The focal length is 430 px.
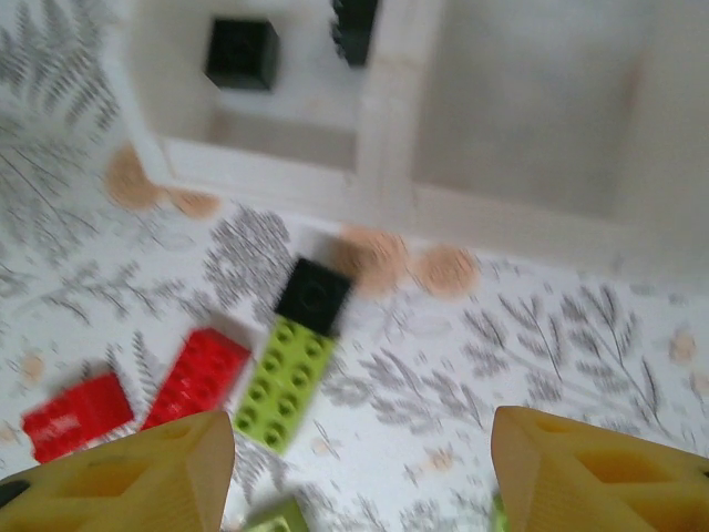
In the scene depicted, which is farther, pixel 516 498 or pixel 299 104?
pixel 299 104

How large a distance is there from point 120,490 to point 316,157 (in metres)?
0.194

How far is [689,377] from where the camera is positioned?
0.209 metres

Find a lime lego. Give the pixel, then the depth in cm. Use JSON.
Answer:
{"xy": [286, 382], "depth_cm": 21.6}

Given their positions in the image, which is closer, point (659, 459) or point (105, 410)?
point (659, 459)

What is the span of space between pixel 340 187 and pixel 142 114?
0.095 meters

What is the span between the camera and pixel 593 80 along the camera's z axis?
0.219 metres

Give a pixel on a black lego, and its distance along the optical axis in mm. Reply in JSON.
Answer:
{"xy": [314, 295], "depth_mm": 214}

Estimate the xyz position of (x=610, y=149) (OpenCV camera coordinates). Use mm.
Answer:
(128, -59, 216)

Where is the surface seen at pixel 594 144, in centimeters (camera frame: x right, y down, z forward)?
(12.0, -6.1, 21.7)

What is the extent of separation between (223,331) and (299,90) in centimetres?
14.2

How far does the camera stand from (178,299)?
247mm

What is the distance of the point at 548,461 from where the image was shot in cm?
6.8

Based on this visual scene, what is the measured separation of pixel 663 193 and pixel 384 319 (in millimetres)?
135

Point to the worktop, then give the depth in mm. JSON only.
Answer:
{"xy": [554, 334], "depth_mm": 218}

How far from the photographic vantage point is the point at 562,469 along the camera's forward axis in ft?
0.212

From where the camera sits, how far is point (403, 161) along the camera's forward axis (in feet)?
0.561

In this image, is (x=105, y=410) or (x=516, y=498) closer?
(x=516, y=498)

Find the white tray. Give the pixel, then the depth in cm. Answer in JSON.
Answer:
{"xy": [382, 144], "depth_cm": 16.8}

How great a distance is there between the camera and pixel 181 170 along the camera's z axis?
211 mm

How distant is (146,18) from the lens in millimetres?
182
